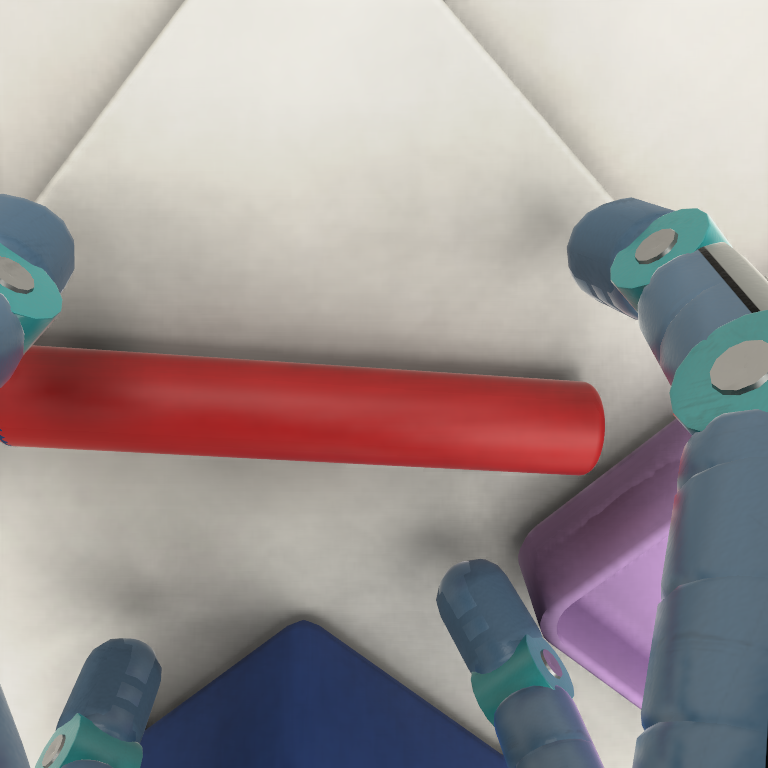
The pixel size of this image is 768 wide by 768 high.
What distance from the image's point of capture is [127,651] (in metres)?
0.137

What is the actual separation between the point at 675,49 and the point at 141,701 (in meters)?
0.152

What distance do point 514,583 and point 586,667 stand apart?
2.7 cm

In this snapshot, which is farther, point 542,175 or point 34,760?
point 34,760

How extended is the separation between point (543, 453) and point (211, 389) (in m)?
0.060

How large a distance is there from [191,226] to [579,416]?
2.99 inches

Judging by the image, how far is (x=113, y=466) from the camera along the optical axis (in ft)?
0.464

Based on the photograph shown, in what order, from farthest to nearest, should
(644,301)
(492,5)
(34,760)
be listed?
(34,760)
(492,5)
(644,301)

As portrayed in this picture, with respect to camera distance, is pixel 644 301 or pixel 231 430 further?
pixel 231 430

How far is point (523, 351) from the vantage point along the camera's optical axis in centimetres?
13.4

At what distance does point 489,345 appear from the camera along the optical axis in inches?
5.25

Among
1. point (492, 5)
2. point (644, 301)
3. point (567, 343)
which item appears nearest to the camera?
point (644, 301)

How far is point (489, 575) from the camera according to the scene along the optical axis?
134mm

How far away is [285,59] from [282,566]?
104 millimetres

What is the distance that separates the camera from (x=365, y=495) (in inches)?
5.85

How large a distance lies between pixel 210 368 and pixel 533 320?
0.060 m

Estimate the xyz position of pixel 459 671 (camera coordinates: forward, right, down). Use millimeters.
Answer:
(177, 19, 73)

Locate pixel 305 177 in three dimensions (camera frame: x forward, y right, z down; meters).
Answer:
(0.116, -0.013, -0.035)

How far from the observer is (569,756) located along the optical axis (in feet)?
0.364

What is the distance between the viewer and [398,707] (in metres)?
0.164

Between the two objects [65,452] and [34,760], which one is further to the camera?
[34,760]

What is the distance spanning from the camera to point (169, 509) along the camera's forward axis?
5.80 inches

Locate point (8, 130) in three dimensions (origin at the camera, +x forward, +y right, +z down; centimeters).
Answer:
(11.6, -6.3, -4.2)
